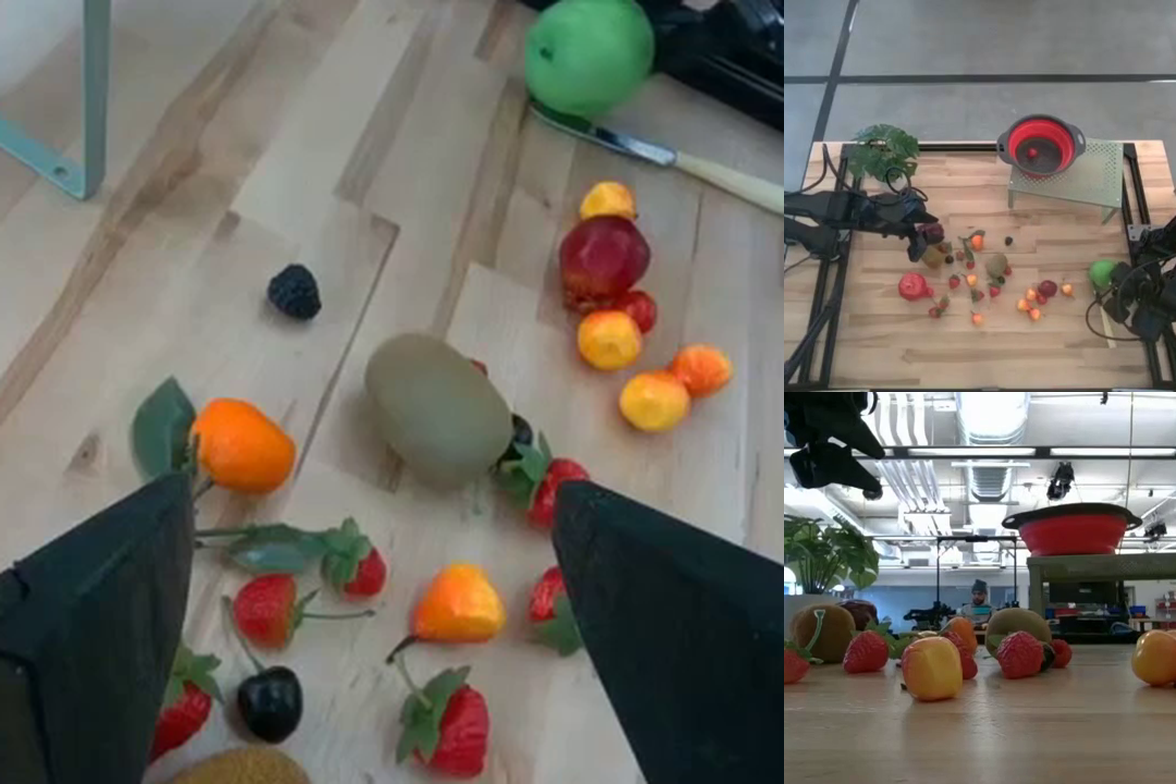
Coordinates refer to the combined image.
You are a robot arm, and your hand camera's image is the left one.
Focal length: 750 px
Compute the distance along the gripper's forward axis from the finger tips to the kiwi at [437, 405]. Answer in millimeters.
Approx. 199 millimeters.

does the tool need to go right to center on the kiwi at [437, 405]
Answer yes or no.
Yes

